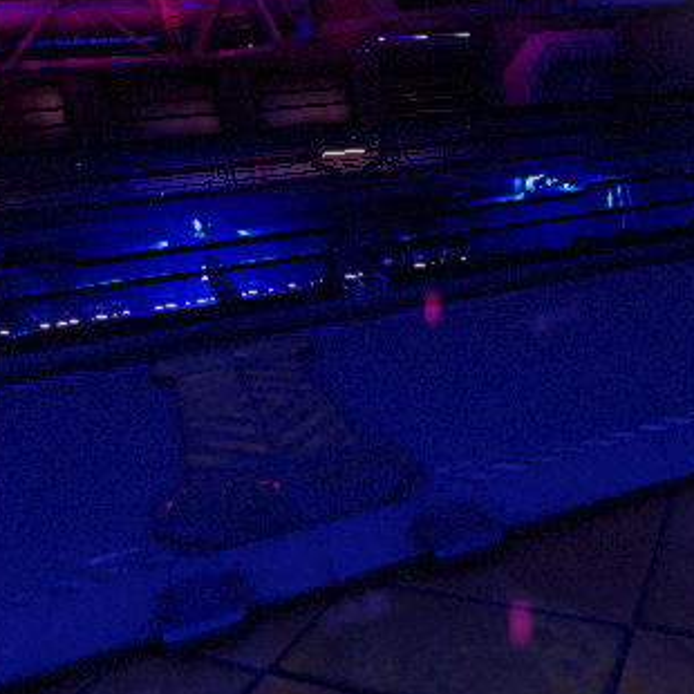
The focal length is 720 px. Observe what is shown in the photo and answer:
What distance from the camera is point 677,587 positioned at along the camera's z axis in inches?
73.4

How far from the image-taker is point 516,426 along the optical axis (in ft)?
11.1

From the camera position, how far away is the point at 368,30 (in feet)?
71.2

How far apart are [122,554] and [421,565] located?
4.07 ft

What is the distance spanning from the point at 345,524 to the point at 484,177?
1700 centimetres

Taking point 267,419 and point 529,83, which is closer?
point 267,419

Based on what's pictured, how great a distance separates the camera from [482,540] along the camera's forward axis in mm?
2177

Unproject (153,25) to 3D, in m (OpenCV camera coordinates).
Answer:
(-5.57, -9.55, 24.83)

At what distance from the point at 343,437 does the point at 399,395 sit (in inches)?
25.3

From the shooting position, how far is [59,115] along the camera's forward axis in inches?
1109

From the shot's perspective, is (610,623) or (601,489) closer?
(610,623)

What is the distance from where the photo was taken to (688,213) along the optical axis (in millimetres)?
21607

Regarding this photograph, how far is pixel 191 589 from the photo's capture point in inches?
86.2

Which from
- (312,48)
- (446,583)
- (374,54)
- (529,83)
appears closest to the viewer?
(446,583)

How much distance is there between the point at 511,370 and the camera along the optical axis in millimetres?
4160

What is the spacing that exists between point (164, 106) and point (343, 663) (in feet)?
95.8

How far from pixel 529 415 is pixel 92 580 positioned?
2.05 m

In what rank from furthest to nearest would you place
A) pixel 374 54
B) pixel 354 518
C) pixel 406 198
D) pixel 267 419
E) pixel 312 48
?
pixel 374 54 → pixel 312 48 → pixel 406 198 → pixel 267 419 → pixel 354 518

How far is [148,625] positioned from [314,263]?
1794 cm

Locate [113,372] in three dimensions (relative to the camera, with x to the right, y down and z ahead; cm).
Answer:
(-154, 22, 525)

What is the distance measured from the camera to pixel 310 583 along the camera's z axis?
216 centimetres

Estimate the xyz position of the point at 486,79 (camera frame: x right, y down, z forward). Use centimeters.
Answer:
(592, -1066, 3024)

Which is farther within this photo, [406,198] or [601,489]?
[406,198]
